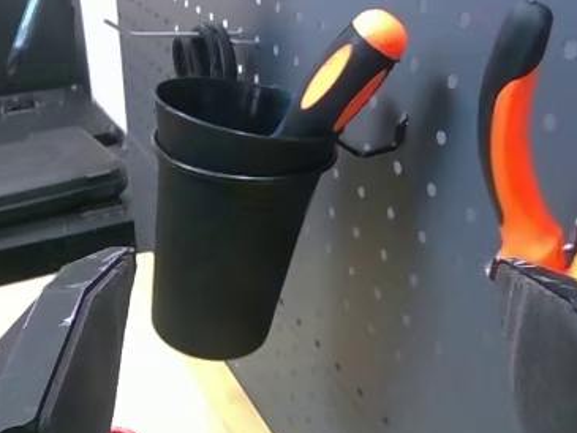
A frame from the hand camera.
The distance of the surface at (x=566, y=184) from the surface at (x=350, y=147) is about 11.6 centimeters.
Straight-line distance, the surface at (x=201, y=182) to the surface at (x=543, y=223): 12.7 centimeters.
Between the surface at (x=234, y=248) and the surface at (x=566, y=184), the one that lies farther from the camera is the surface at (x=234, y=248).
